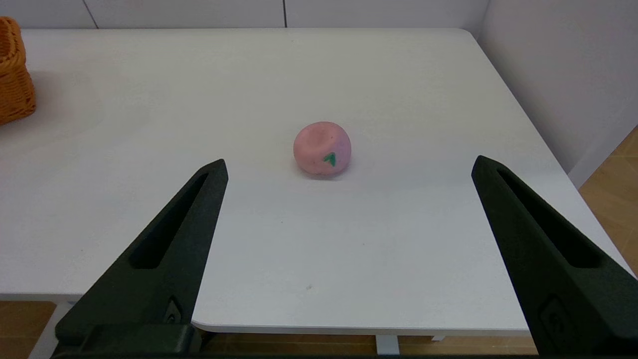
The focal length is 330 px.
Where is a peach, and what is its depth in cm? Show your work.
Pixel: (322, 147)
Opposite edges: (293, 150), (351, 150)
Size in the image = 351 - 293 = 58 px
True size ≈ 6.8 cm
Depth = focal length · true size / size in the image = 330 · 6.8 / 58 = 38.7 cm
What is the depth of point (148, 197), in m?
0.368
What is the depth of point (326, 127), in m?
0.368
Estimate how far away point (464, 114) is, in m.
0.477
